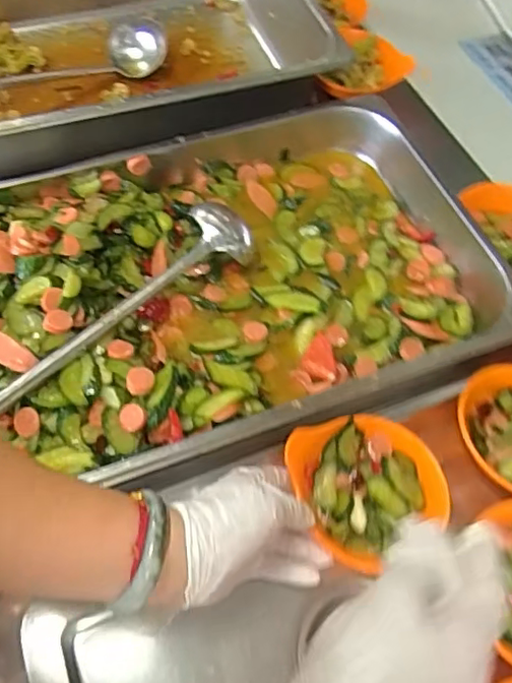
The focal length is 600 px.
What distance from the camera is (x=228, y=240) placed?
574mm

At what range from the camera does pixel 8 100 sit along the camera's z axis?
680mm

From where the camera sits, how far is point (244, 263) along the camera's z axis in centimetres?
59.2

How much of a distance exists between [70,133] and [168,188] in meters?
0.126

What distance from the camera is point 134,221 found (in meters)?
0.578

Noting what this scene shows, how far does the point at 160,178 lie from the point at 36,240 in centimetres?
16.6

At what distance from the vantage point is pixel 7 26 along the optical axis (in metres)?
0.724

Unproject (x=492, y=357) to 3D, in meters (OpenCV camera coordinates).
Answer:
(0.210, 0.012, 0.556)

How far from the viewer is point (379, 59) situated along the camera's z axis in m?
0.714

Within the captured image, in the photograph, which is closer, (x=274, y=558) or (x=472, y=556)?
(x=472, y=556)

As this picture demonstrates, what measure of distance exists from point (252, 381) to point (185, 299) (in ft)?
0.359

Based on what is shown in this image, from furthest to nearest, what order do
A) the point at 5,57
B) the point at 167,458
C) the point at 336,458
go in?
the point at 5,57
the point at 336,458
the point at 167,458

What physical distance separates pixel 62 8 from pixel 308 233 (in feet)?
1.561

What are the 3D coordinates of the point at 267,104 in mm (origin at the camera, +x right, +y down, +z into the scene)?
(12, -253, 620)

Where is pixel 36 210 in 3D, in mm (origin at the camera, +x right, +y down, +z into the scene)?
(-219, -130, 572)

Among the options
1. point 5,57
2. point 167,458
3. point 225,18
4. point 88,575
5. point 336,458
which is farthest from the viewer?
point 225,18

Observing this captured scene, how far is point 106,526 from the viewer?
345 mm

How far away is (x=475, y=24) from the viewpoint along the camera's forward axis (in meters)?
0.994

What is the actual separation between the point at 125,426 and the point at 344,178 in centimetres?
37.6

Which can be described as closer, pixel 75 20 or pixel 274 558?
pixel 274 558

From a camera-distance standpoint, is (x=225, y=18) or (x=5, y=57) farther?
(x=225, y=18)

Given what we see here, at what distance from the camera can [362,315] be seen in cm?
59.1

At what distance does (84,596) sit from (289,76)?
517mm
